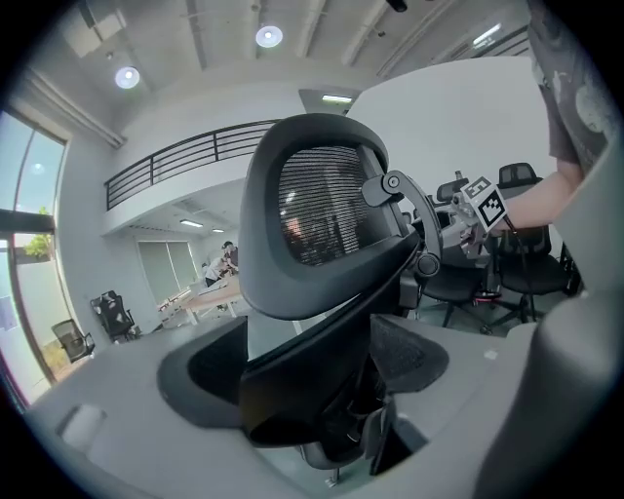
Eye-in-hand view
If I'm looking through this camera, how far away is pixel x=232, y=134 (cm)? About 242.8cm.
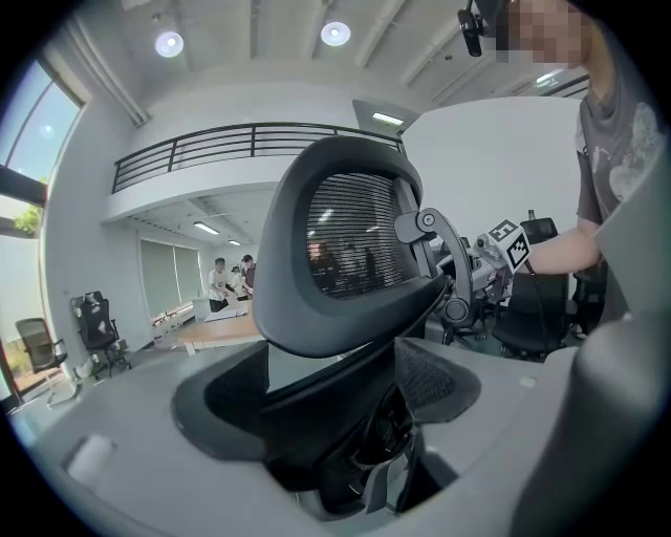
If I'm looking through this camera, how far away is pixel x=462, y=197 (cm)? About 206.8cm.
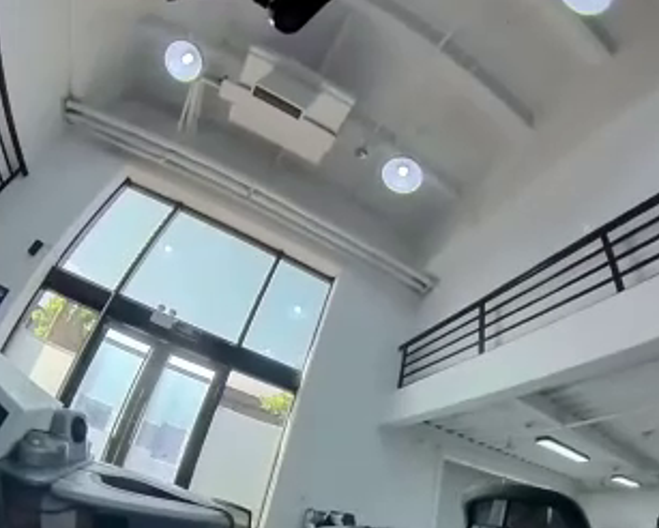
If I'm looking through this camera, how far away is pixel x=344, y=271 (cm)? About 518.3cm.
